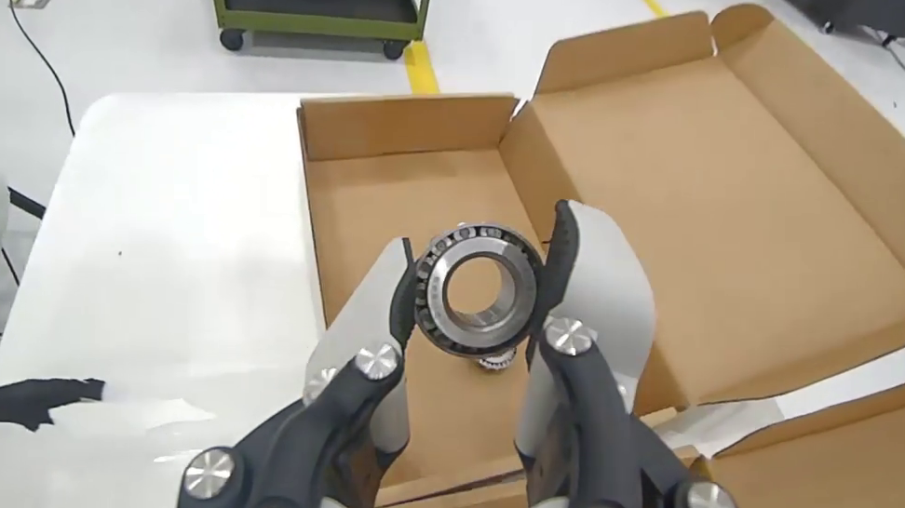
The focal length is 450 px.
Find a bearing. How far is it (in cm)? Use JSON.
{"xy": [481, 246], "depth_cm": 12.3}
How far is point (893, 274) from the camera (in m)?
0.311
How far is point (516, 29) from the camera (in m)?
1.783
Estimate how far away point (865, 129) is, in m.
0.344
